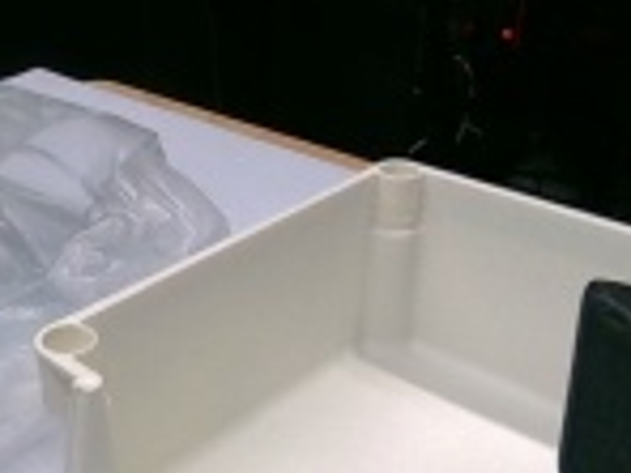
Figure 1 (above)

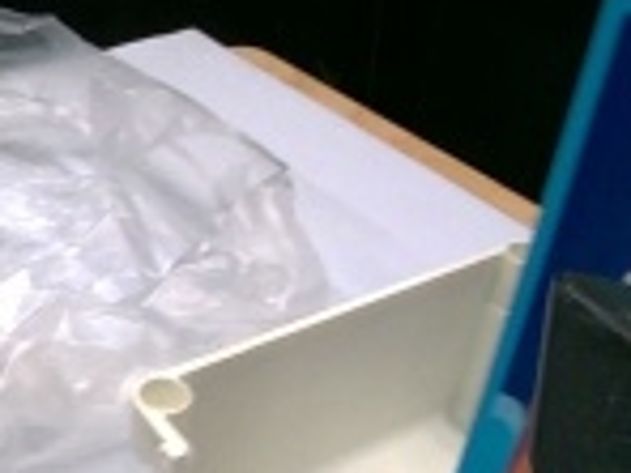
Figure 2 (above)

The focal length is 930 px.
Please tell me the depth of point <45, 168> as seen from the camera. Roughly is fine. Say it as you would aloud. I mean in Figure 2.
fifty-three centimetres
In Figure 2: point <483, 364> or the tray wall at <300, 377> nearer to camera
the tray wall at <300, 377>
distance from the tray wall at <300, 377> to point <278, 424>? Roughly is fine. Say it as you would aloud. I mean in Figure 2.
two centimetres
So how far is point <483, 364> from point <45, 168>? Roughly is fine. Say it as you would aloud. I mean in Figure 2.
twenty-eight centimetres
